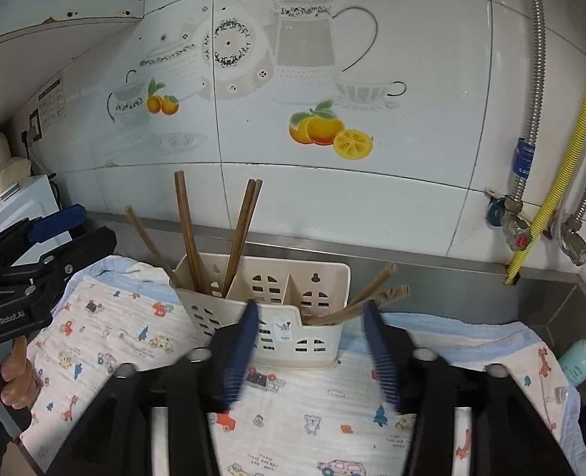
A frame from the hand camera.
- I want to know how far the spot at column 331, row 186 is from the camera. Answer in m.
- Around 0.324 m.
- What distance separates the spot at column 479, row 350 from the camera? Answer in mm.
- Somewhere near 307 mm.
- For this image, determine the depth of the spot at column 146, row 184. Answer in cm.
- 40.4 cm or so.
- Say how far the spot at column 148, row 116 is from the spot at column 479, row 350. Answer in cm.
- 63.5 cm
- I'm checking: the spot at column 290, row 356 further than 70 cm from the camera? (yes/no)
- No.
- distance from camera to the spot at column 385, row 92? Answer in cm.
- The spot at column 385, row 92 sits about 24.0 cm away.
